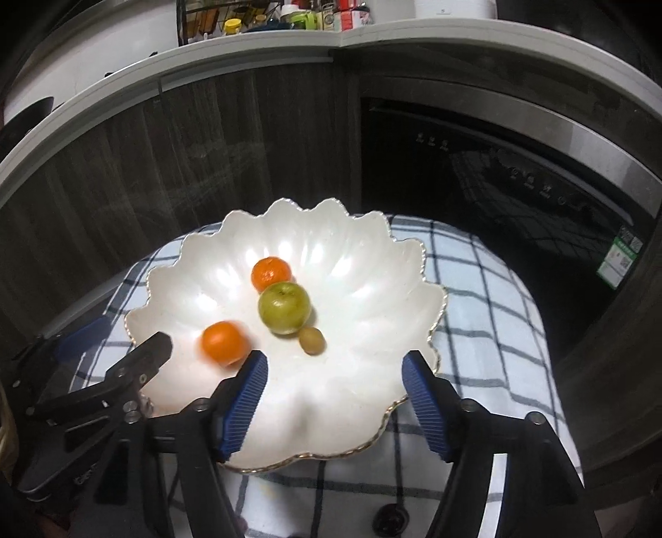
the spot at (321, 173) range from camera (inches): 22.7
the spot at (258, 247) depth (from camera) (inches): 11.8
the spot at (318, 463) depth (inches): 6.3
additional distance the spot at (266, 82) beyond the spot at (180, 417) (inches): 12.1
